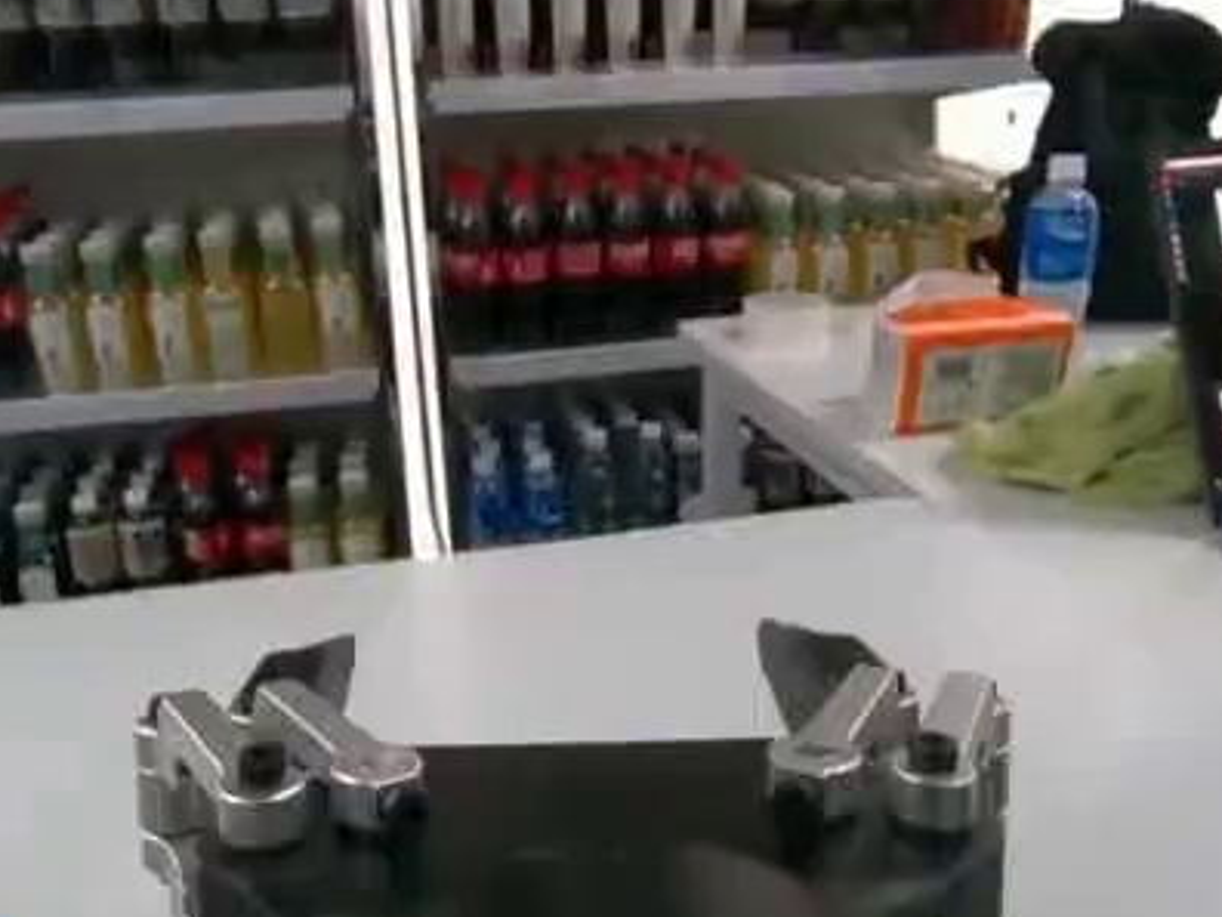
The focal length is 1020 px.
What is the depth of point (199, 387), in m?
1.330
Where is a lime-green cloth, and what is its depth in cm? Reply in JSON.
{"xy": [1100, 443], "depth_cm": 70.7}
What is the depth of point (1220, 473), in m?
0.644
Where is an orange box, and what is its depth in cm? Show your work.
Location: (970, 350)
Opposite edges: (872, 361), (1066, 368)
Span in pixels = sqrt((1066 - 872)**2 + (368 - 361)**2) = 194 px
Actual span ~ 15.9 cm
Depth = focal length * actual span / span in pixels = 1020 * 15.9 / 194 = 83.6 cm
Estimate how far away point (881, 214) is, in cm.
145.1
